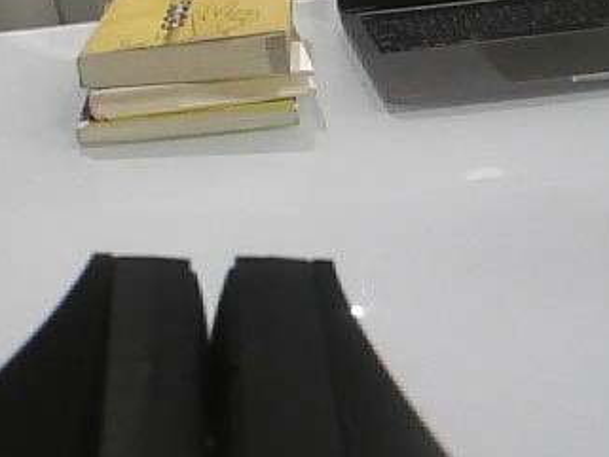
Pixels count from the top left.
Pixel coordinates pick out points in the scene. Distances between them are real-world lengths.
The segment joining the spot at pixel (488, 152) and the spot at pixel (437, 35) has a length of 197 millimeters.
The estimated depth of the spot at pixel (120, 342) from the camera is 97 millimeters.
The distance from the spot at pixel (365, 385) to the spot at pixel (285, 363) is 8 millimeters.
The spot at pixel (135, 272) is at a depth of 111 millimeters.
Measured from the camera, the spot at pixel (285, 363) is 94 millimeters away.
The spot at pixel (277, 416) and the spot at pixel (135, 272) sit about 33 millimeters from each other.
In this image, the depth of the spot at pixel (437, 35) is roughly 746 millimeters.
